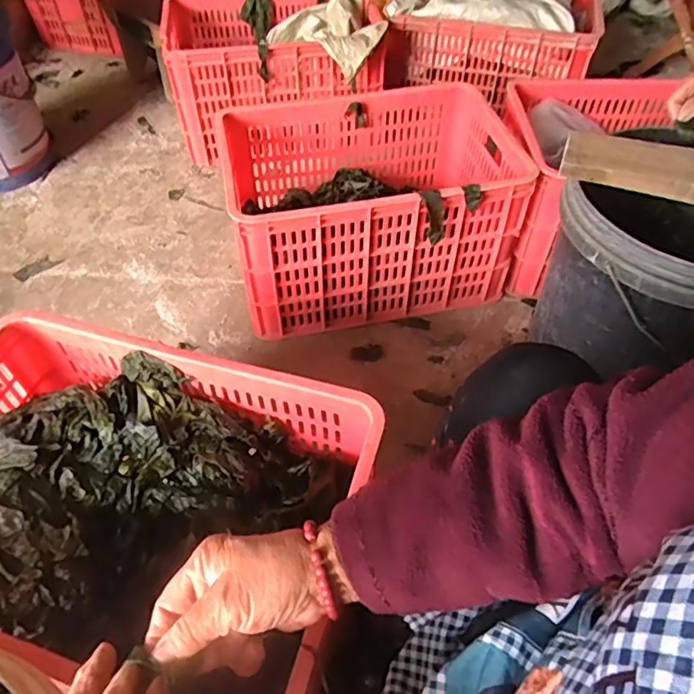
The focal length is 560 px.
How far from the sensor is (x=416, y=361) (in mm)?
1122

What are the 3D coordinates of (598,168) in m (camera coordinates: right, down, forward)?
(0.340, -0.242, 0.767)

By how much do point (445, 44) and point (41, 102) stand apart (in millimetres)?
1284

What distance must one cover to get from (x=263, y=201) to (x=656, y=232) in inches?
32.44

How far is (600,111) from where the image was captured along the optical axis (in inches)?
55.51

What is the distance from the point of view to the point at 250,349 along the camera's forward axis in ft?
3.672

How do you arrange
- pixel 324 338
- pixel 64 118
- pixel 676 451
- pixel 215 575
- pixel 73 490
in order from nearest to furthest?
pixel 676 451 < pixel 215 575 < pixel 73 490 < pixel 324 338 < pixel 64 118

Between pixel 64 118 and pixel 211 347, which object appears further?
pixel 64 118

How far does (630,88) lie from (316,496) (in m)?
1.273

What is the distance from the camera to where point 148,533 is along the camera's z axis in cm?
65.9

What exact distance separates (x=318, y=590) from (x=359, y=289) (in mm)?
811

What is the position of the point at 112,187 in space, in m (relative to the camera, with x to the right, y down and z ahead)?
(-0.635, -0.432, 1.527)

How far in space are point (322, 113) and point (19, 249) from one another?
780 millimetres

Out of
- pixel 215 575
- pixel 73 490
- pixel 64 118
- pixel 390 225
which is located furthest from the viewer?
pixel 64 118

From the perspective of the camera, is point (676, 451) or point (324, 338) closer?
point (676, 451)

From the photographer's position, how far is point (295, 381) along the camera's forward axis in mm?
681

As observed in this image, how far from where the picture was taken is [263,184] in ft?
4.255

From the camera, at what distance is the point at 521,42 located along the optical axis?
1657mm

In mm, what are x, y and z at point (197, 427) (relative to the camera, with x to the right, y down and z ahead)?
(-190, 102, 715)

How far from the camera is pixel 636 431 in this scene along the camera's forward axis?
0.963 ft

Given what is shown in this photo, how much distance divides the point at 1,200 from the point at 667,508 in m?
1.684

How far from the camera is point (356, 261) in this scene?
41.21 inches

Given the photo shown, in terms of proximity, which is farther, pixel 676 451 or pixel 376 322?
pixel 376 322
